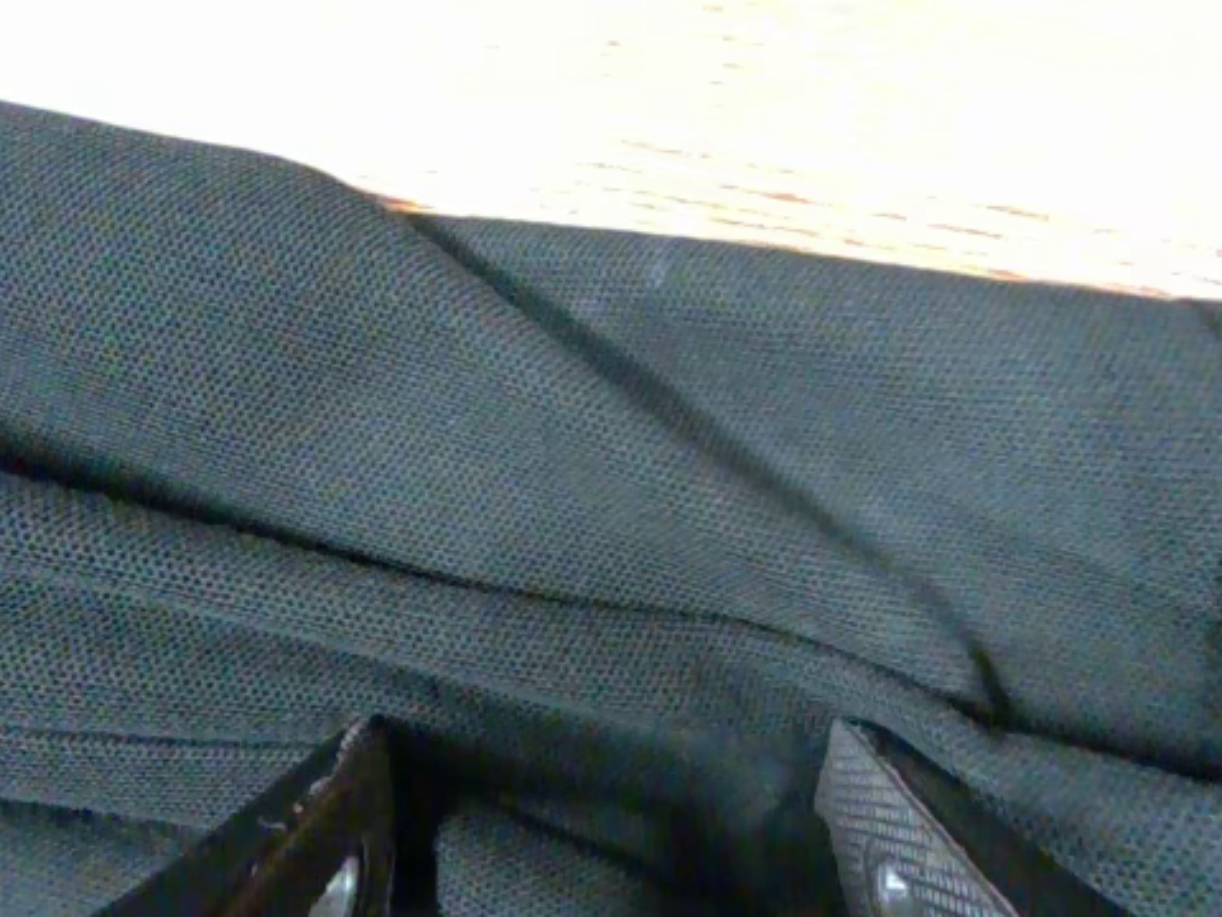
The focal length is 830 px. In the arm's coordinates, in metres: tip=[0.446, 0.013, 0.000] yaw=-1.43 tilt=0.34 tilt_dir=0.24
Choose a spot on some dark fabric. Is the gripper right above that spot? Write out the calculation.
Dark fabric: pixel (622, 500)
Going straight down, the gripper lands at: (632, 758)
Offset right in the image ≈ -0.002 m
Offset up in the image ≈ 0.030 m
Image right, in the arm's axes = (cos(yaw), sin(yaw)) = (cos(-1.43), sin(-1.43)) = (0.140, -0.990)
Image up, in the arm's axes = (-sin(yaw), cos(yaw)) = (0.990, 0.140)
Move = offset right · image right + offset up · image up = -0.002 · (0.140, -0.990) + 0.030 · (0.990, 0.140) = (0.029, 0.006) m
New position = tip + move = (0.446, 0.013) + (0.029, 0.006) = (0.475, 0.019) m
Distance to move = √(0.029² + 0.006²) = 0.030 m
Lined up (within 0.02 m)? 0.030 ≥ 0.02, so no
